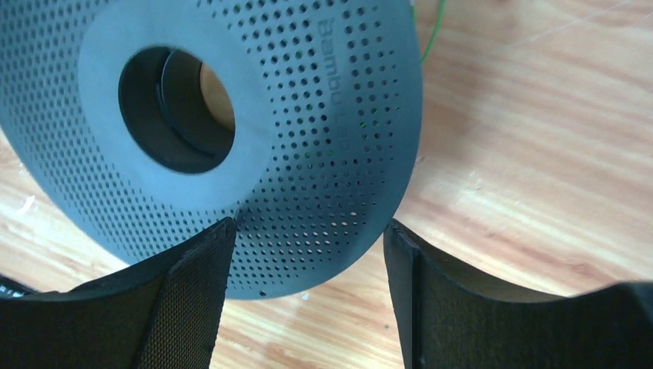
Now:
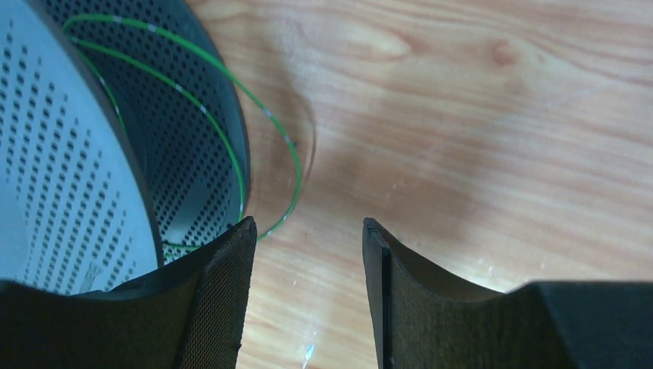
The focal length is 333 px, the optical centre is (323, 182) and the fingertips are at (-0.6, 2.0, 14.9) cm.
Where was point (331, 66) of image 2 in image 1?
out of view
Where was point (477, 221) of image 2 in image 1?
[471, 137]
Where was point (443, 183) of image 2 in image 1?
[447, 103]
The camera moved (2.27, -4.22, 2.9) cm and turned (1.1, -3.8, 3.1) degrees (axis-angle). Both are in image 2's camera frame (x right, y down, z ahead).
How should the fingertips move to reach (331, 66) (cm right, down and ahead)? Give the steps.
Match in image 1: out of view, so can't triangulate
Depth: about 13.2 cm
Right of the camera = (x - centre x) * depth / focal length = (331 - 323) * 13.2 / 333 = 0.3 cm
Down from the camera = (y - centre y) * depth / focal length = (66 - 182) * 13.2 / 333 = -4.6 cm
From the fingertips = (right, down, depth) - fingertips = (0.3, -4.6, 13.2) - (-0.6, 2.0, 14.9) = (0.9, -6.6, -1.7) cm
Between the fingers? no
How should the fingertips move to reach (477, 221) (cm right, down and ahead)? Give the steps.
Match in image 1: (471, 137)
Lens distortion: small
With the camera's turn undone = (471, 137) rotated by (-1.1, 3.8, -3.1) degrees = (495, 133)
Disparity in y = 133 - 221 = -88 px
Pixels from centre = 133 - 182 = -49 px
Depth = (focal length * move down - pixels from centre * move ahead) / disparity = (333 * (-4.22) - (-49) * 2.9) / (-88) = (-1405.26 - (-142.1)) / (-88) = -1263.16 / (-88) = 14.4 cm
Right of the camera = (x - centre x) * depth / focal length = (477 - 323) * 14.4 / 333 = 6.7 cm
Down from the camera = (y - centre y) * depth / focal length = (221 - 182) * 14.4 / 333 = 1.7 cm
From the fingertips = (right, down, depth) - fingertips = (6.7, 1.7, 14.4) - (-0.6, 2.0, 14.9) = (7.3, -0.3, -0.5) cm
Between the fingers? no
